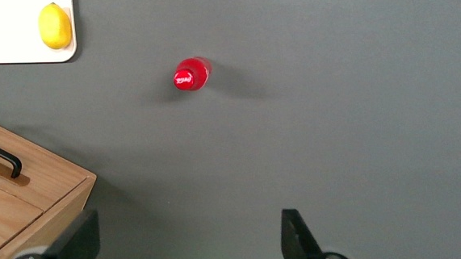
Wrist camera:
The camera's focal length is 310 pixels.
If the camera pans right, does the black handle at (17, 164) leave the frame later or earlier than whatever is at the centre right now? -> earlier
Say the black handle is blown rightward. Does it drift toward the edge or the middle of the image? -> the middle
